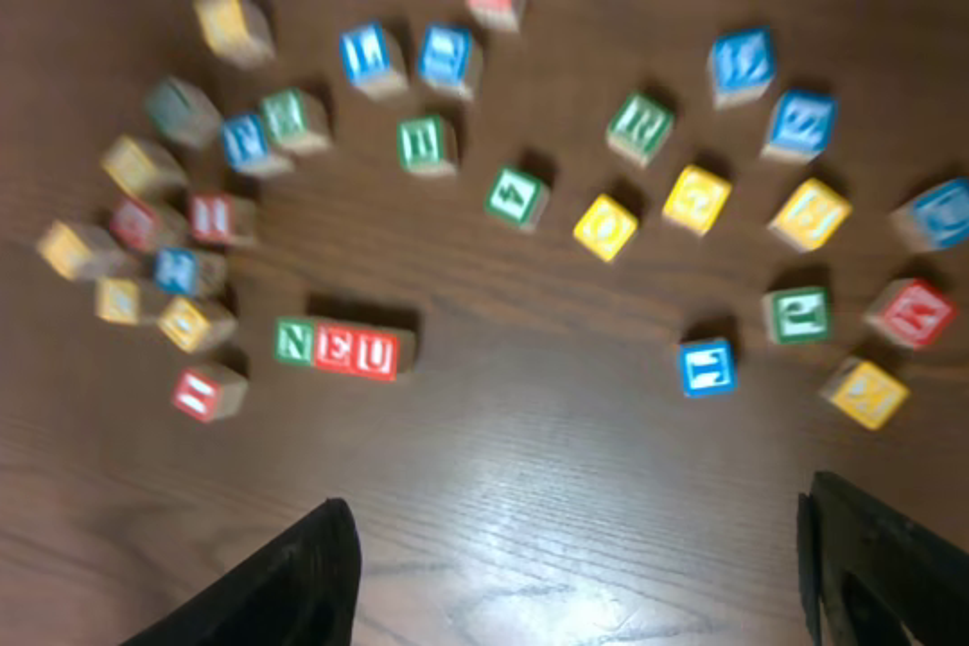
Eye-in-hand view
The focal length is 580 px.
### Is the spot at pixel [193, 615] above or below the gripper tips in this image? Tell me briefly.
The spot at pixel [193, 615] appears below the gripper tips in the image.

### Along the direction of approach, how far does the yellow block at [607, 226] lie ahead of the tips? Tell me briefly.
About 27.9 cm along the axis.

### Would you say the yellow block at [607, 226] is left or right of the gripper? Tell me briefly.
Looks like right.

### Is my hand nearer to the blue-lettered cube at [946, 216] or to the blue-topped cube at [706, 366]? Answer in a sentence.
The blue-topped cube, it's closer.

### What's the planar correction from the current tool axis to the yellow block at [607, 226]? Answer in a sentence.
The sideways and vertical offset from the gripper's axis to the yellow block at [607, 226] is 2.5 cm to the right and 2.6 cm down.

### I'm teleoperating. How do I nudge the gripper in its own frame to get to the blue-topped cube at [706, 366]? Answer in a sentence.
Shift 8.5 cm to the right, 10.1 cm down and 23.8 cm forward.

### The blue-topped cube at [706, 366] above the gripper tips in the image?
Yes.

